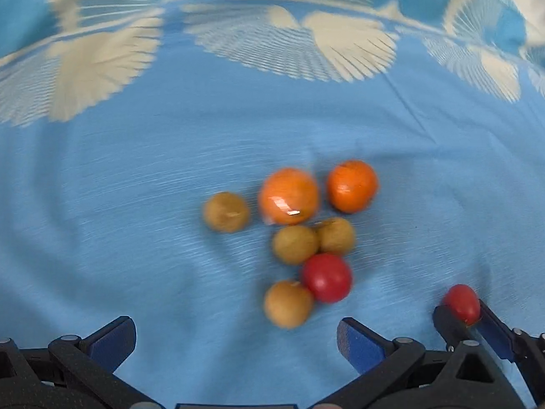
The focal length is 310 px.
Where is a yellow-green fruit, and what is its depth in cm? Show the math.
Position in the image: (294, 243)
Opposite edges: (272, 245), (318, 245)
Size in pixels = 318 - 272 = 46 px
Real size ≈ 2.8 cm
Depth = focal length * real size / size in pixels = 310 * 2.8 / 46 = 18.9 cm
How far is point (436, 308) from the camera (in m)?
0.17
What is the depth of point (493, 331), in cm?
14.7
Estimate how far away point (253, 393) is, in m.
0.16
